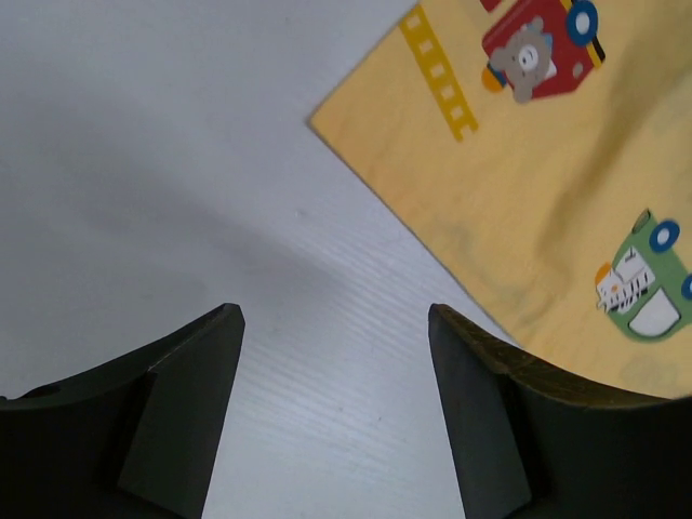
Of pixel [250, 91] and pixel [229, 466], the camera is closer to pixel [250, 91].
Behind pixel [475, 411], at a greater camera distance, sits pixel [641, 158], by 12 centimeters.
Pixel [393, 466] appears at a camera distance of 23 centimeters.
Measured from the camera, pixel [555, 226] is 21 centimeters away.
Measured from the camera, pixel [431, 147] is 19 centimeters away.
